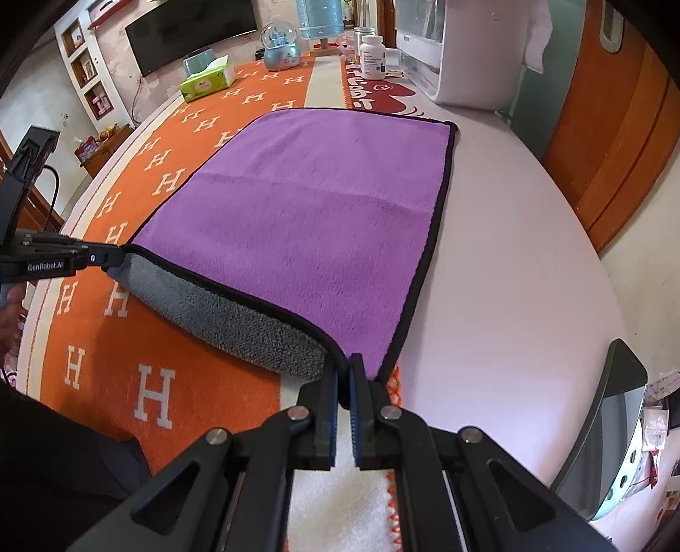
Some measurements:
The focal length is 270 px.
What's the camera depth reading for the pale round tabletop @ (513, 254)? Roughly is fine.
19 centimeters
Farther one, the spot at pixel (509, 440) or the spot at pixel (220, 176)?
the spot at pixel (220, 176)
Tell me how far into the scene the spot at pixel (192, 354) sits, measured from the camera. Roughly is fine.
17 centimeters
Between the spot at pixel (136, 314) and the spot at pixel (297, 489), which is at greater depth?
the spot at pixel (136, 314)
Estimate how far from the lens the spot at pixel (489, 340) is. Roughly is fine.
16 centimeters
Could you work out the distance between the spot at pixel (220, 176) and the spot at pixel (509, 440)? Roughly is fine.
37 centimeters
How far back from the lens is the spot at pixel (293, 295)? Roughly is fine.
18 centimeters
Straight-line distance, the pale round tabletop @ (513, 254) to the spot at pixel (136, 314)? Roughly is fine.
35 centimeters
